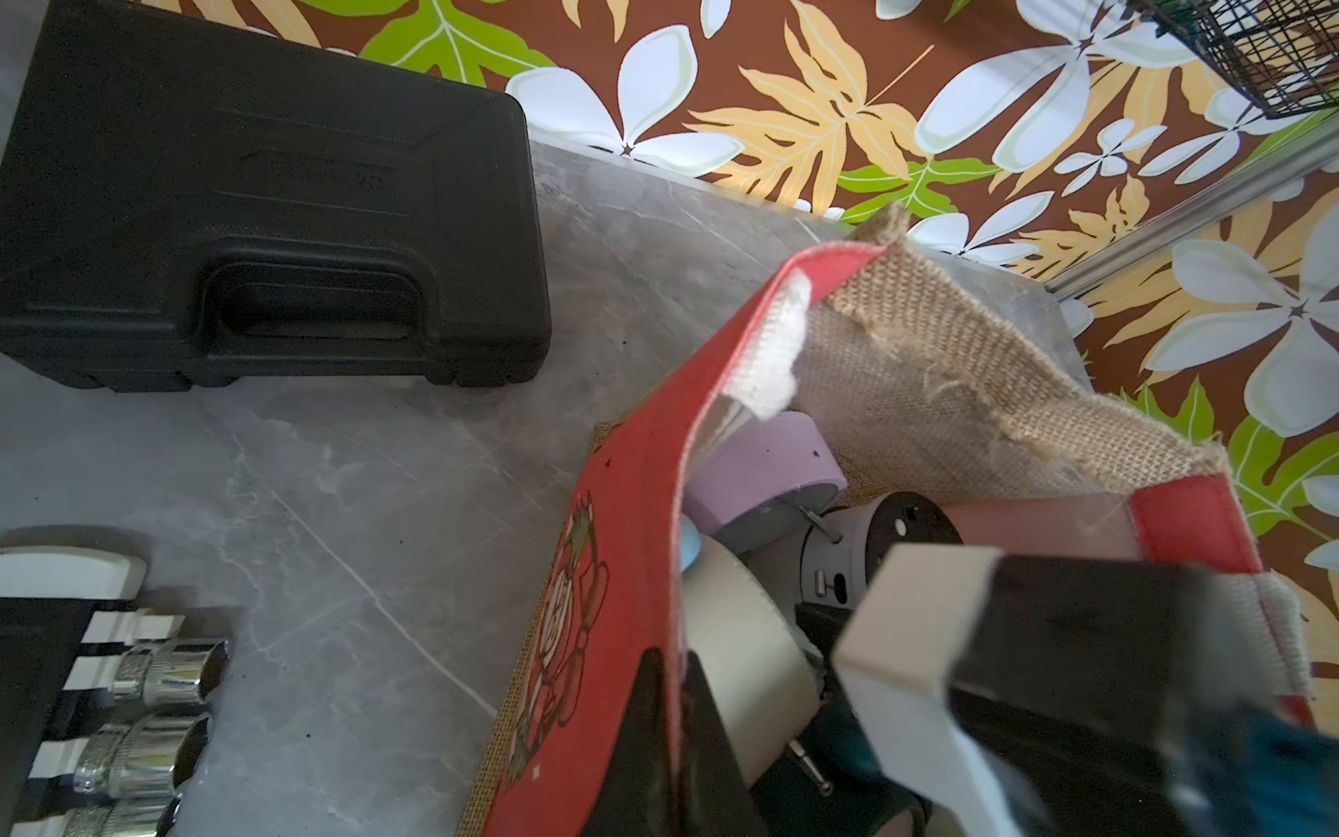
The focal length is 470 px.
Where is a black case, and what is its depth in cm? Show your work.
Pixel: (267, 207)
Edges: (275, 38), (275, 374)
Apparent span = 374 - 38 = 336 px
Actual span ≈ 18.4 cm
Distance from the camera = focal length × actual span / apparent span = 470 × 18.4 / 336 = 25.7 cm
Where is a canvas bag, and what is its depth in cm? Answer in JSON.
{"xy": [950, 413], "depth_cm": 18.4}
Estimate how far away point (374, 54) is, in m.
0.371
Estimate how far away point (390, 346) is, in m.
0.263
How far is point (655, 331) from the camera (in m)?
0.390
